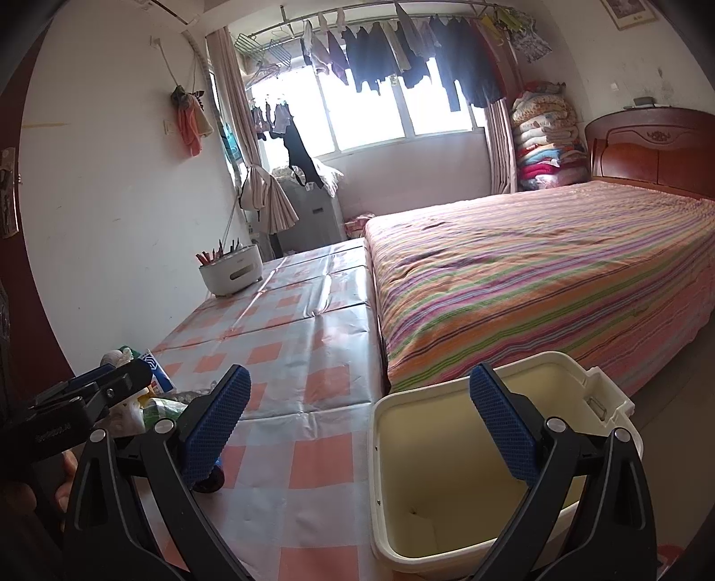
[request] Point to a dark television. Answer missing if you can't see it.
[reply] missing
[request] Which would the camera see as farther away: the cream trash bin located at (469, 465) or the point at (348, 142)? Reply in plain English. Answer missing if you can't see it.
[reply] Of the pair the cream trash bin located at (469, 465) and the point at (348, 142), the one farther out is the point at (348, 142).
